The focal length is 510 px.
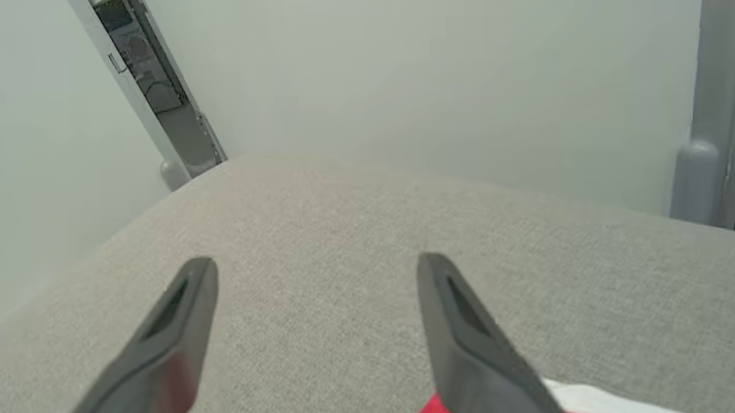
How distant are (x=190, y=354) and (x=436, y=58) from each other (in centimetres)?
69.7

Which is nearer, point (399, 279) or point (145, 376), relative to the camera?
point (145, 376)

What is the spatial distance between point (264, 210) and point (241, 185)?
0.076 m

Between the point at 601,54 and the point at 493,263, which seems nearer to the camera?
the point at 493,263

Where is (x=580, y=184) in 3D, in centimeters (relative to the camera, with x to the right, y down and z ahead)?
(27.8, -2.8, 71.5)

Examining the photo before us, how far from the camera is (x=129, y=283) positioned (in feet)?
1.437

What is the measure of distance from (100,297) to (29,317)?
88mm

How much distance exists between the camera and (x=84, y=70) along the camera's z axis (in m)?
0.846

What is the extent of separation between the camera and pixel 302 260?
1.265 feet

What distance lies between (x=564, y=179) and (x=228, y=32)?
65.8 centimetres

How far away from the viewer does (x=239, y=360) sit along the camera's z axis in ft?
1.041

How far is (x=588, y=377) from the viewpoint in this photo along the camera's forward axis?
0.253m

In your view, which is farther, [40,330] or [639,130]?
[639,130]

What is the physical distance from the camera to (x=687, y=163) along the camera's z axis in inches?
24.04

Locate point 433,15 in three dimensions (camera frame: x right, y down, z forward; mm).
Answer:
(84, -248, 692)

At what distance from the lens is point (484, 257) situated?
0.342m

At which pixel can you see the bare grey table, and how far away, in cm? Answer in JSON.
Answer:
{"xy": [308, 202], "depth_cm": 46.0}

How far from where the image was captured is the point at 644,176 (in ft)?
2.142
